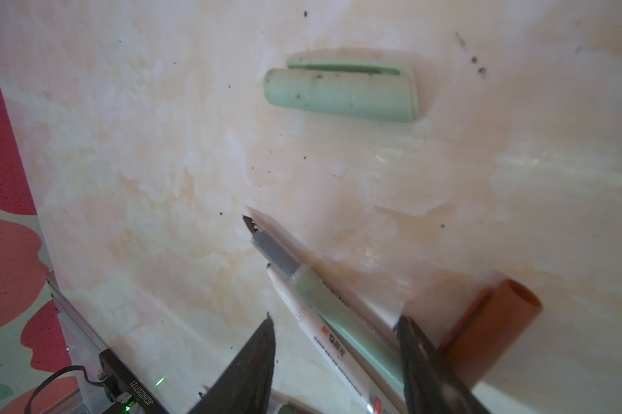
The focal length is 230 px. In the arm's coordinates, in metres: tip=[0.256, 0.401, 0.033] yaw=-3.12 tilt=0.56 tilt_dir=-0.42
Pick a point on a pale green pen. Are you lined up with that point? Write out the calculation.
Pale green pen: at (346, 316)
Going straight down, the gripper lands at: (342, 317)
Offset right in the picture ≈ 0.001 m
Offset up in the picture ≈ 0.001 m
Picture right, in the arm's axes = (cos(yaw), sin(yaw)) = (cos(-3.12), sin(-3.12)) = (-1.000, -0.022)
Picture up, in the arm's axes = (-sin(yaw), cos(yaw)) = (0.022, -1.000)
Move = offset right * picture right + offset up * picture up = 0.001 * (-1.000, -0.022) + 0.001 * (0.022, -1.000) = (-0.001, -0.001) m
Goal = tip + move = (0.256, 0.401) + (-0.001, -0.001) = (0.255, 0.400) m
Length of the move = sqrt((-0.001)^2 + (-0.001)^2) = 0.001 m
Lined up (within 0.02 m)? 0.001 < 0.02, so yes
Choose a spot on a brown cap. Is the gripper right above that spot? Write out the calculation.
Brown cap: at (493, 331)
Going straight down, the gripper lands at: (342, 317)
Offset right in the picture ≈ 0.053 m
Offset up in the picture ≈ 0.014 m (measured parallel to the ground, though from here the point appears below the landing spot)
Picture right, in the arm's axes = (cos(yaw), sin(yaw)) = (cos(-3.12), sin(-3.12)) = (-1.000, -0.022)
Picture up, in the arm's axes = (-sin(yaw), cos(yaw)) = (0.022, -1.000)
Move = offset right * picture right + offset up * picture up = 0.053 * (-1.000, -0.022) + 0.014 * (0.022, -1.000) = (-0.053, -0.015) m
Goal = tip + move = (0.256, 0.401) + (-0.053, -0.015) = (0.203, 0.386) m
Length of the move = sqrt((-0.053)^2 + (-0.015)^2) = 0.055 m
Lined up (within 0.02 m)? 0.055 >= 0.02, so no
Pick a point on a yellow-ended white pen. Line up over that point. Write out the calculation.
Yellow-ended white pen: at (316, 324)
Going straight down, the gripper lands at: (342, 317)
Offset right in the picture ≈ -0.015 m
Offset up in the picture ≈ -0.011 m
Picture right, in the arm's axes = (cos(yaw), sin(yaw)) = (cos(-3.12), sin(-3.12)) = (-1.000, -0.022)
Picture up, in the arm's axes = (-sin(yaw), cos(yaw)) = (0.022, -1.000)
Move = offset right * picture right + offset up * picture up = -0.015 * (-1.000, -0.022) + (-0.011) * (0.022, -1.000) = (0.015, 0.011) m
Goal = tip + move = (0.256, 0.401) + (0.015, 0.011) = (0.271, 0.412) m
Length of the move = sqrt(0.015^2 + 0.011^2) = 0.019 m
Lined up already (within 0.02 m)? 0.019 < 0.02, so yes
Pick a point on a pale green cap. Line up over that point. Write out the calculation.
Pale green cap: at (338, 90)
Going straight down, the gripper lands at: (342, 317)
Offset right in the picture ≈ 0.000 m
Offset up in the picture ≈ 0.086 m
Picture right, in the arm's axes = (cos(yaw), sin(yaw)) = (cos(-3.12), sin(-3.12)) = (-1.000, -0.022)
Picture up, in the arm's axes = (-sin(yaw), cos(yaw)) = (0.022, -1.000)
Move = offset right * picture right + offset up * picture up = 0.000 * (-1.000, -0.022) + 0.086 * (0.022, -1.000) = (0.002, -0.086) m
Goal = tip + move = (0.256, 0.401) + (0.002, -0.086) = (0.258, 0.315) m
Length of the move = sqrt(0.002^2 + (-0.086)^2) = 0.086 m
Lined up already (within 0.02 m)? 0.086 >= 0.02, so no
